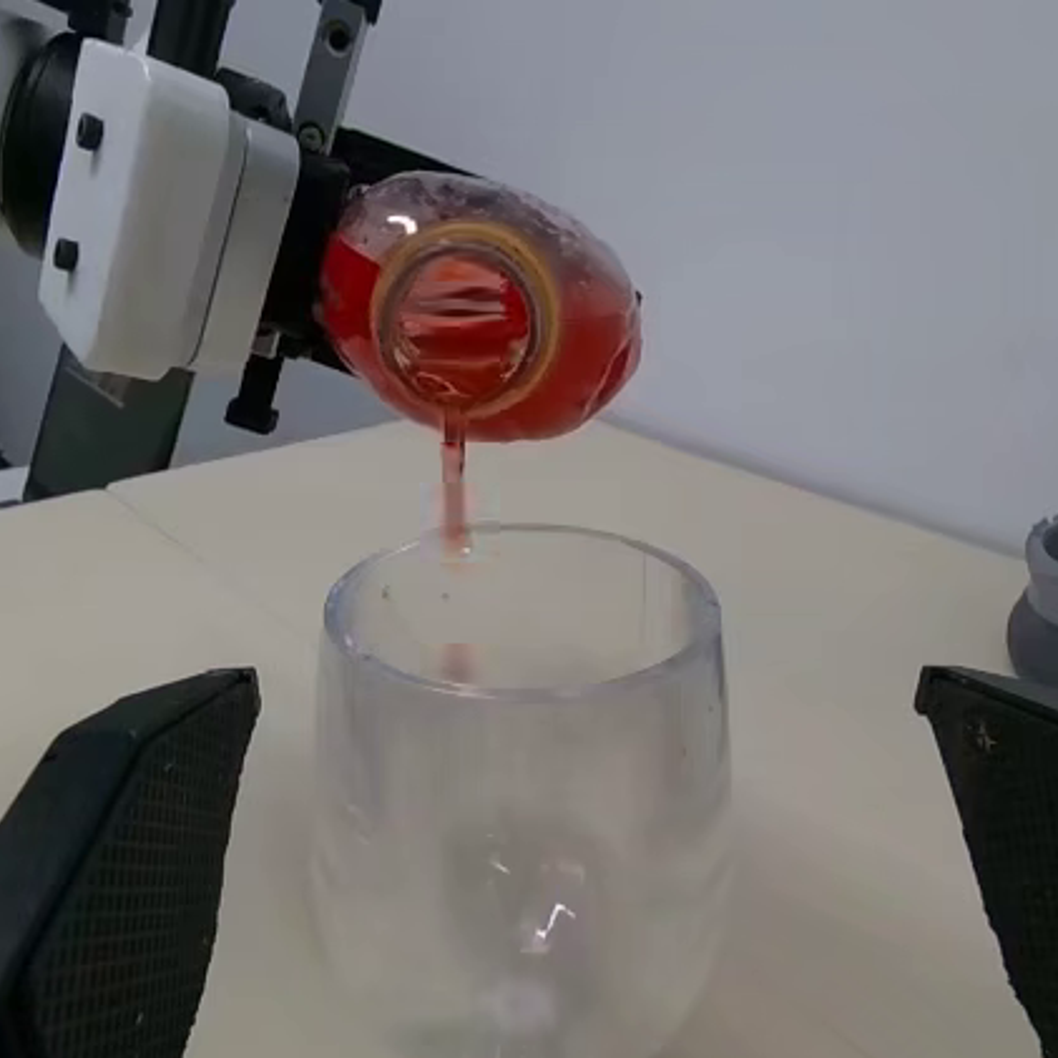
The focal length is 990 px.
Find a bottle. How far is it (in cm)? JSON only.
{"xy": [531, 295], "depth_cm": 17.1}
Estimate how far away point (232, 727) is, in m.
0.093
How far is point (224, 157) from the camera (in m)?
0.170
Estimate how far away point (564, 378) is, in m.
0.178
